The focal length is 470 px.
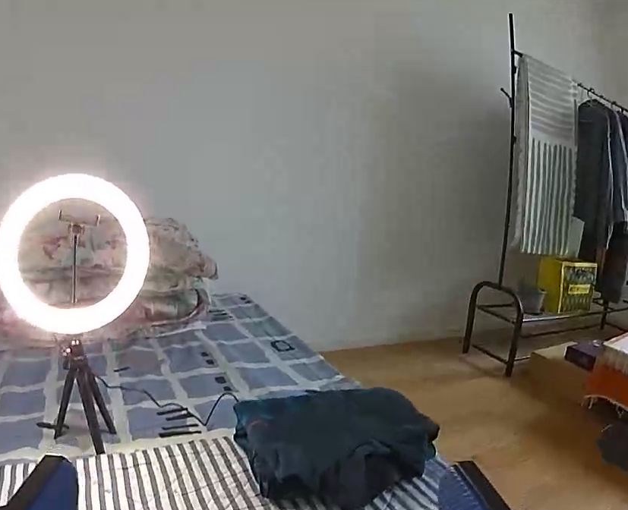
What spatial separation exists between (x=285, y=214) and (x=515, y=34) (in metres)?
1.822

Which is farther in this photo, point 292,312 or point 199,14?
point 292,312

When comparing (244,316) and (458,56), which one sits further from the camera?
(458,56)

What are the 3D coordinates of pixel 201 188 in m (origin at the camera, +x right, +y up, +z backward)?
(-0.435, 0.270, -1.806)

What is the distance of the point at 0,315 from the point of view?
1.080m

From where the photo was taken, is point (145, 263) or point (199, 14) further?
point (199, 14)

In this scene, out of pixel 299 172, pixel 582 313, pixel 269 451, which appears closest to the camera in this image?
pixel 269 451

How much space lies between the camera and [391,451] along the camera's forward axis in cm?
69.1

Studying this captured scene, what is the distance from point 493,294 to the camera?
2.270 metres

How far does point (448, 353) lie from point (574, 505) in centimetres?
119.4

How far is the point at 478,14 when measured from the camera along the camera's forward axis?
2.287 m

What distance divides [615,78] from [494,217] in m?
1.864

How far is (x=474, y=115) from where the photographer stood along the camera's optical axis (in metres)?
2.344

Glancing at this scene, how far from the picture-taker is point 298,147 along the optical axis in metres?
1.956

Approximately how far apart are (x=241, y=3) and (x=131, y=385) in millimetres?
1579

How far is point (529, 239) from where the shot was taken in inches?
83.66

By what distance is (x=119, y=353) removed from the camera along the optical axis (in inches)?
46.22

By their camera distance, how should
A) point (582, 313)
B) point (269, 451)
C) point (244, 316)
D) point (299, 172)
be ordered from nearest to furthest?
point (269, 451), point (244, 316), point (299, 172), point (582, 313)

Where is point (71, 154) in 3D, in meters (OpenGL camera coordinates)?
(-0.883, 0.409, -1.563)

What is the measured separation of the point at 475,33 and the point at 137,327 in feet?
7.447

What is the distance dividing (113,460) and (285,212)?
1.415 meters

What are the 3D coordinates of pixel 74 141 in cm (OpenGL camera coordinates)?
(-87.0, 45.8, -156.1)

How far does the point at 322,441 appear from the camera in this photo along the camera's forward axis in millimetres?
703
